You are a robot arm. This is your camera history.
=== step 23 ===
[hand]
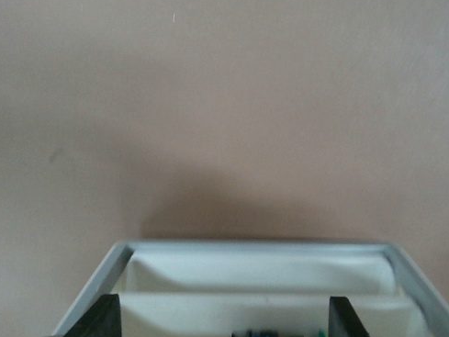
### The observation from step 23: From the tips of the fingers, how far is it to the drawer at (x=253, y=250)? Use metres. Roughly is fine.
0.19

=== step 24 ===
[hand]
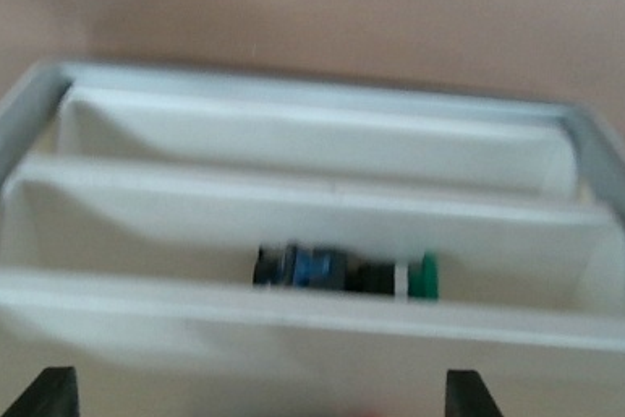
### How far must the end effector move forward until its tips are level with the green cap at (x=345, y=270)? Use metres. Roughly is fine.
0.10

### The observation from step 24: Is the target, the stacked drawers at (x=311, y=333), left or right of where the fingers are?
right

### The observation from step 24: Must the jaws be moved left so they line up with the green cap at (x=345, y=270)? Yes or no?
No

